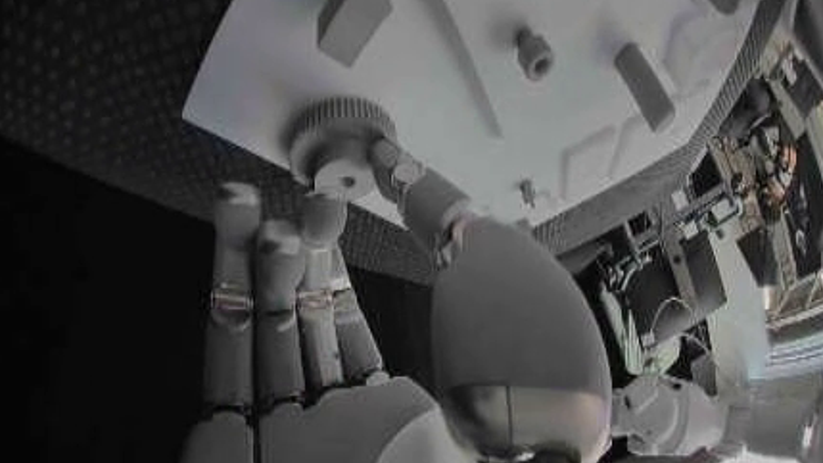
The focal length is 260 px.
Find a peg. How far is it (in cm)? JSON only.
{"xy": [536, 54], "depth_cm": 7.7}
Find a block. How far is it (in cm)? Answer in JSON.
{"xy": [352, 6], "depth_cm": 5.9}
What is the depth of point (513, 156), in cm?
18.3
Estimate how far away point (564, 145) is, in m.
0.18
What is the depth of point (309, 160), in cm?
12.7
